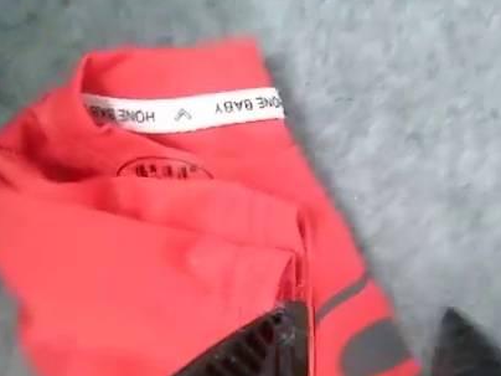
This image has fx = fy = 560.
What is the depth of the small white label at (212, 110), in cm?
18.7
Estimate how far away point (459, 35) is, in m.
0.22
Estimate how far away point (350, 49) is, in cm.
21.6
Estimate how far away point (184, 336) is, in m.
0.20
